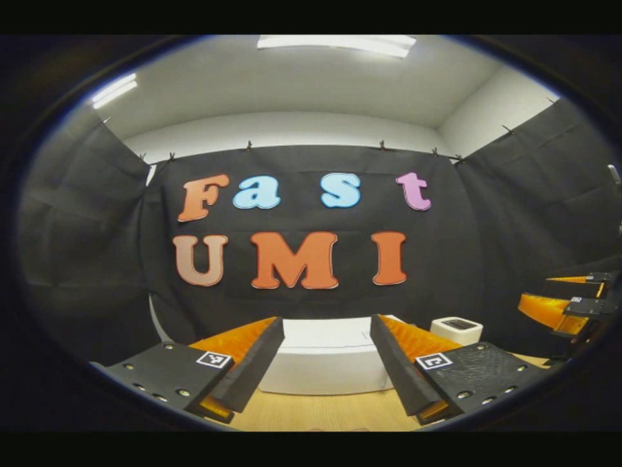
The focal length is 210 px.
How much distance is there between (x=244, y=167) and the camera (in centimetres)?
105.6

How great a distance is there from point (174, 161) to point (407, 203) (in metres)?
1.45

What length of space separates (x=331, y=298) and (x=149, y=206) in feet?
4.04

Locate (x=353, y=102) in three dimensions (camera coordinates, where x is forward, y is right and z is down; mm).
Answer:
(1685, 411, -1520)

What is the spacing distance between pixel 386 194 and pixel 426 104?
164.5 centimetres

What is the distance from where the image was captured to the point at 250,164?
1060 millimetres

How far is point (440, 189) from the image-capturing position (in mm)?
931

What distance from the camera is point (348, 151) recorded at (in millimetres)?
1088

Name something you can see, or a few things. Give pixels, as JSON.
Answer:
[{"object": "microwave", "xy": [327, 363]}, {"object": "small white box", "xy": [455, 329]}]

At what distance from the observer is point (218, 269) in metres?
0.93

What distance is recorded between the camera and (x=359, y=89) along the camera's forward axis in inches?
58.88

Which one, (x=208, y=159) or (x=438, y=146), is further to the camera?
(x=438, y=146)

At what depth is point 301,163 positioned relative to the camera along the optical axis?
1.07m

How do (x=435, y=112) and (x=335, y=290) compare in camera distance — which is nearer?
(x=335, y=290)

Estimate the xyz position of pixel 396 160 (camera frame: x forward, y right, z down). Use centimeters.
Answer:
(103.6, 47.8, -47.4)

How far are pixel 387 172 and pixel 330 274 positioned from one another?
680 mm

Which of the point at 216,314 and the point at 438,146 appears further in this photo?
the point at 438,146

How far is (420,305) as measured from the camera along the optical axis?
82.3cm
